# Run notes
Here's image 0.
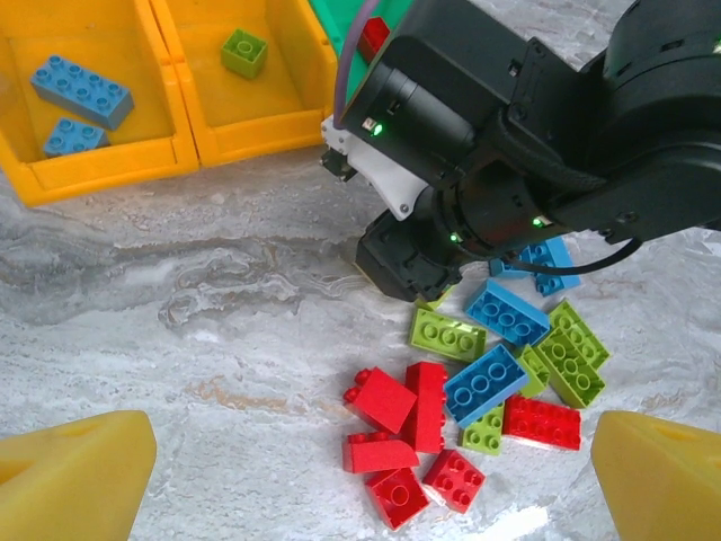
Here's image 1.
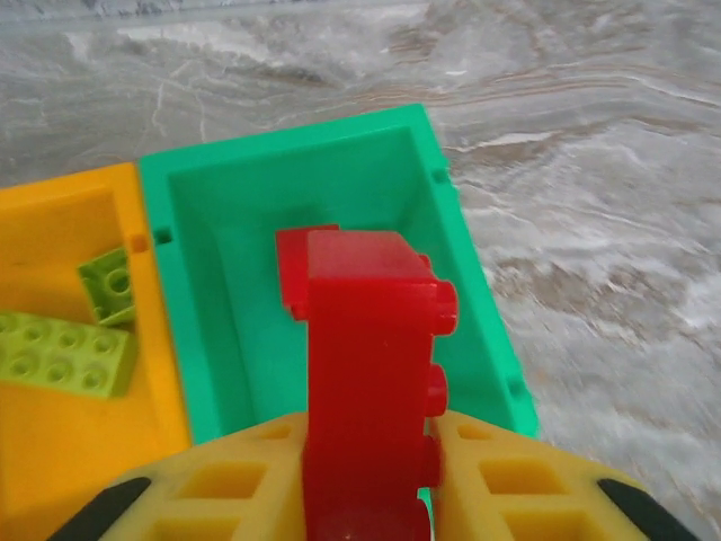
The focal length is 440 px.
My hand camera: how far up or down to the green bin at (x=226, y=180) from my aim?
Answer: Up: 2.5 cm
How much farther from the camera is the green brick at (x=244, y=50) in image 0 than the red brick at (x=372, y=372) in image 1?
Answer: 33.1 cm
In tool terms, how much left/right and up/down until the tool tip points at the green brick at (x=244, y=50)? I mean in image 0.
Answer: Left: 11.6 cm, up: 8.0 cm
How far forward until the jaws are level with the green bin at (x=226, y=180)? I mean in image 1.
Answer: About 11.6 cm
